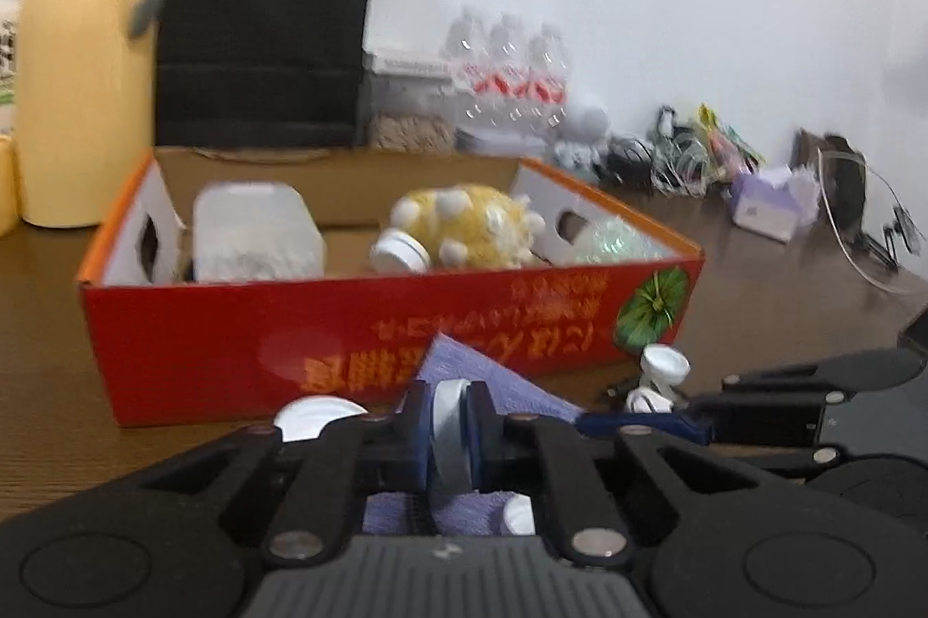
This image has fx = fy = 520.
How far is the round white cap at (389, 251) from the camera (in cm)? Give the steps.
True size ≈ 3.6 cm
Edges: (370, 251), (426, 251)
Size in the image = 426 - 370 = 56 px
Depth = focal length × true size / size in the image = 520 × 3.6 / 56 = 33.4 cm
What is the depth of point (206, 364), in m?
0.19
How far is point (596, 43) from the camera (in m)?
0.76
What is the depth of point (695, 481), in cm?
7.9
